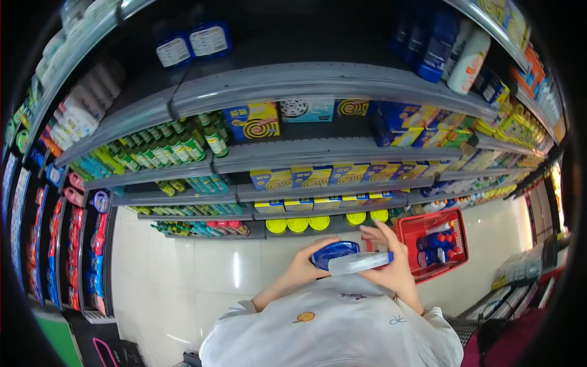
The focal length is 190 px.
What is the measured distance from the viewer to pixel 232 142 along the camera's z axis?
0.52 meters

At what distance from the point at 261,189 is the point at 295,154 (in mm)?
231

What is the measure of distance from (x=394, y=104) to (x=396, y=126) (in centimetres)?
7.2

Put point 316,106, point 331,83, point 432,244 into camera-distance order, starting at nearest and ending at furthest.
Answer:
point 331,83 → point 316,106 → point 432,244

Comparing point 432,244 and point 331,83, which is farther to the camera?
point 432,244

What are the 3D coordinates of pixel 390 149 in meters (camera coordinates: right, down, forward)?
(0.310, -0.104, 0.505)

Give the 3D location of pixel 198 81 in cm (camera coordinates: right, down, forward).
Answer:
(-18.0, -20.5, 30.5)

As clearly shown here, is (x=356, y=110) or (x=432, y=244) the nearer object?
(x=356, y=110)

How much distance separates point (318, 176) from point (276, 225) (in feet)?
2.13

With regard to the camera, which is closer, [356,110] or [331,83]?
[331,83]

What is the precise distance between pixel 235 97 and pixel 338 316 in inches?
15.74

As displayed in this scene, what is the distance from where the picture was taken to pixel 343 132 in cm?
53.2

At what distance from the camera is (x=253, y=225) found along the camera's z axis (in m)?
1.27

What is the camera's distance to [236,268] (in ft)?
11.43

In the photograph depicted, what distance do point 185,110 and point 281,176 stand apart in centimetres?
40.0

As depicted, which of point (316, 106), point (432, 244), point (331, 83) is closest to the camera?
point (331, 83)

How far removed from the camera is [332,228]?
130.5 cm

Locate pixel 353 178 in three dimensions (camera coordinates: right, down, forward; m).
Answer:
(0.241, -0.022, 0.666)

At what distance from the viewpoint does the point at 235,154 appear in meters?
0.51

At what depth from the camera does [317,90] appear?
30.5cm

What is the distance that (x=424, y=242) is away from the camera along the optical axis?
0.80 metres

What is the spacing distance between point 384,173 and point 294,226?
27.51 inches

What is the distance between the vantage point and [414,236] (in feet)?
2.83
